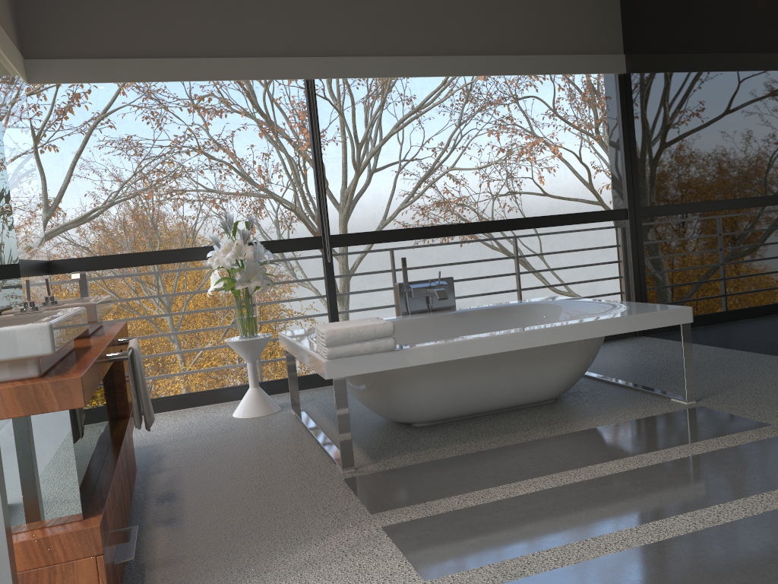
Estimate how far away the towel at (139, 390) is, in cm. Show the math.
Edges: (135, 338), (147, 430)
Actual size ≈ 38.1 cm
Apparent size = sqrt((147 - 135)^2 + (430 - 338)^2) = 93 px
Focal length ≈ 670 px
Depth = focal length * actual size / apparent size = 670 * 38.1 / 93 = 274.5 cm
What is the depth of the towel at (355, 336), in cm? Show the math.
Edges: (315, 342), (394, 331)
Actual size ≈ 36.4 cm
Apparent size = sqrt((394 - 315)^2 + (342 - 331)^2) = 80 px
Depth = focal length * actual size / apparent size = 670 * 36.4 / 80 = 304.9 cm
